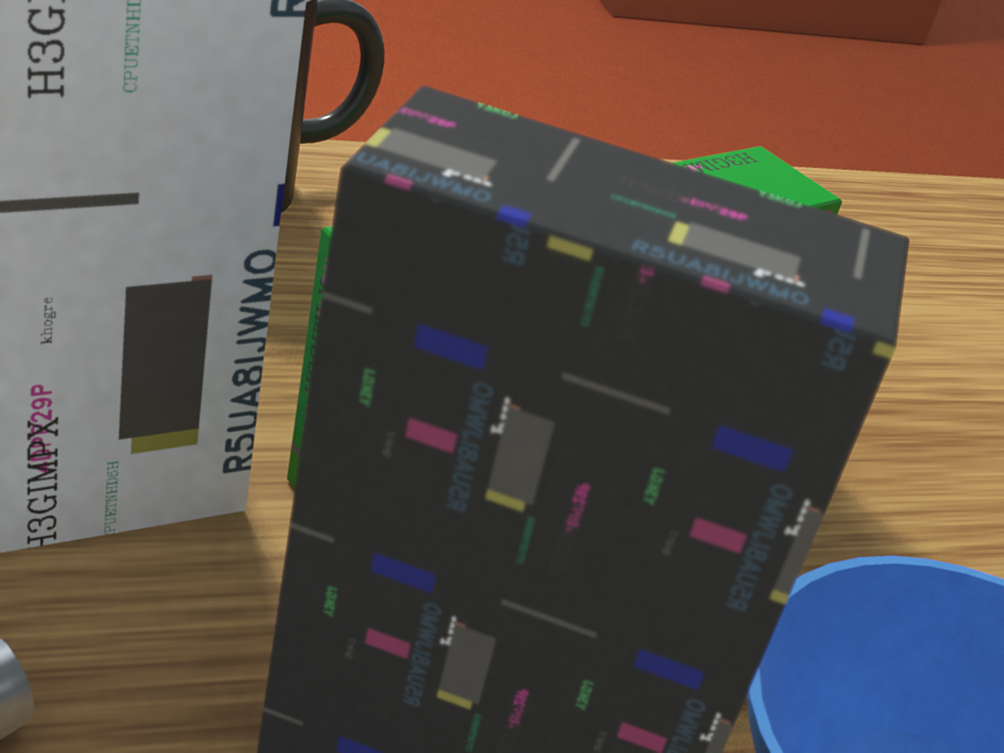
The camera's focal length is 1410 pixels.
What's the distance from my viewpoint to the surface at column 673, row 310, in centimetres? A rough figure will do. Don't use digits. Answer: twenty-three centimetres
What's the distance from my viewpoint to the surface at column 230, row 124, in centimetres? A rough figure will do. Don't use digits. Answer: thirty-four centimetres
What's the distance from my viewpoint to the surface at column 33, row 261, in centimetres? A rough figure will do. Don't use digits. Answer: thirty-four centimetres
What's the distance from my viewpoint to the surface at column 988, row 636, in centimetres? A rough figure will do. Don't use digits. Answer: forty centimetres
What's the distance from my viewpoint to the surface at column 461, row 145, in centimetres? A rough figure will do. Don't use digits. Answer: twenty-five centimetres
What's the distance from my viewpoint to the surface at column 968, row 531, in centimetres? A rough figure will do. Don't use digits. Answer: forty-eight centimetres
distance camera the surface at column 729, row 493
Give it in centimetres. A rough figure will do. Don't use digits. Answer: twenty-five centimetres
